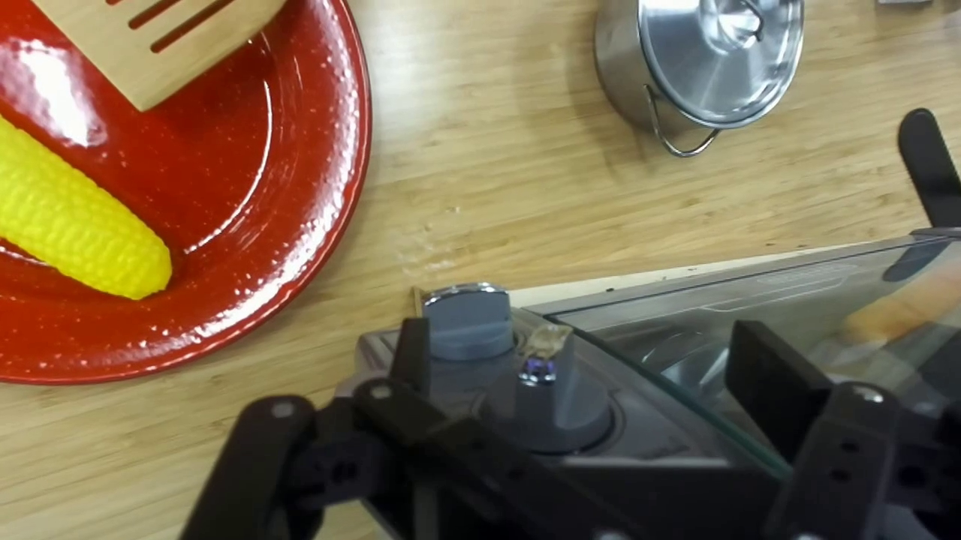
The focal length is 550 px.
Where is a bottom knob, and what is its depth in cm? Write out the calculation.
Location: (469, 323)
Edges: (460, 284), (467, 360)
Size in pixels = √((467 - 460)² + (360 - 284)²) = 76 px
Physical size ≈ 2.7 cm
Distance from the camera = focal length × physical size / size in pixels = 550 × 2.7 / 76 = 19.5 cm
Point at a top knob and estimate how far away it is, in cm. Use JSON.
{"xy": [552, 398], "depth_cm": 14.0}
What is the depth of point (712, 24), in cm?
30.1
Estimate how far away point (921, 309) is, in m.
0.258
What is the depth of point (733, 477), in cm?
9.4
